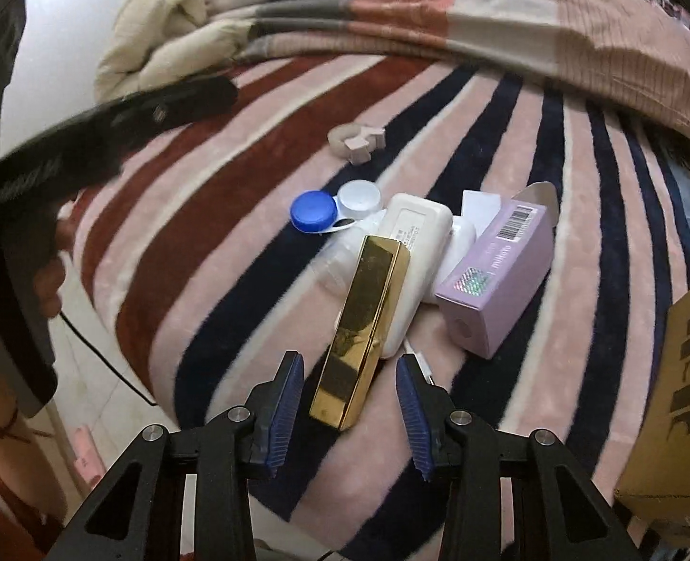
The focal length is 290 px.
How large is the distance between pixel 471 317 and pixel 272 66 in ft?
1.59

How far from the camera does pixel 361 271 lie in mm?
129

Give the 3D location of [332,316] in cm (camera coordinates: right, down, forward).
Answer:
(-0.7, 1.9, 15.8)

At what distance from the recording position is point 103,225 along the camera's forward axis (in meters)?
0.24

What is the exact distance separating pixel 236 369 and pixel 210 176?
18.1 cm

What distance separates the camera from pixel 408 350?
0.14 meters

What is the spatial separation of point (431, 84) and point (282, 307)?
0.32m

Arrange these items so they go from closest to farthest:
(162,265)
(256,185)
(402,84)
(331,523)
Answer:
(331,523) → (162,265) → (256,185) → (402,84)

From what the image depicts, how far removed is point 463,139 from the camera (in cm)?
22.2

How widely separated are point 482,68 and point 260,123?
342 mm

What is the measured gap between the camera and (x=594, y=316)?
13.0 cm

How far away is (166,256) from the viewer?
0.20 meters

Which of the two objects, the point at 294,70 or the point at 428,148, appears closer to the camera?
the point at 428,148

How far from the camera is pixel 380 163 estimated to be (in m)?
0.21

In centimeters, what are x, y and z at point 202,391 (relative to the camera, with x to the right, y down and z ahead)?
(-8.1, 6.3, 14.5)

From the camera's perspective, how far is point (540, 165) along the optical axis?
7.84 inches

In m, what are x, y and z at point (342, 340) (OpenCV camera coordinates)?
(-0.001, 0.026, 0.126)

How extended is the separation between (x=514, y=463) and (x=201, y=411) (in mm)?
153

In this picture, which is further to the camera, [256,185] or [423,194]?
[256,185]

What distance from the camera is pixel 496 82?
0.972ft

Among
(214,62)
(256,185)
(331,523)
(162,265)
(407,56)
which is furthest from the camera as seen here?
(214,62)

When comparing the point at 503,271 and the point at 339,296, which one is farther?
the point at 339,296
